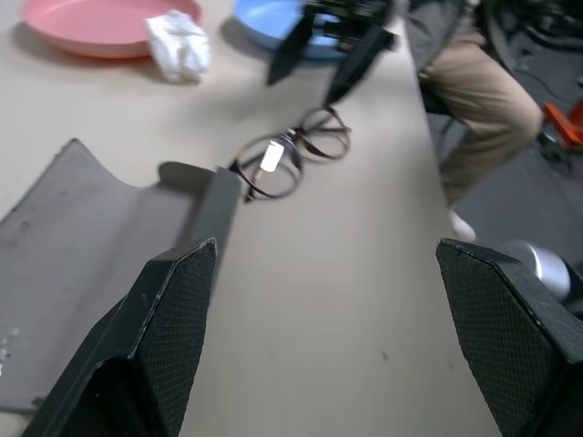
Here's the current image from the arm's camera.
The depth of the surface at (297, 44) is 0.310m.
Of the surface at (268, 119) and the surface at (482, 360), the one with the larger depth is the surface at (268, 119).
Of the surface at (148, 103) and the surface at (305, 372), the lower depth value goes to the surface at (305, 372).
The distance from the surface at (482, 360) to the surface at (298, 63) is 0.295m.
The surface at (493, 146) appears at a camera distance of 0.965m.
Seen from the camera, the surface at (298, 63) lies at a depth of 0.317m.
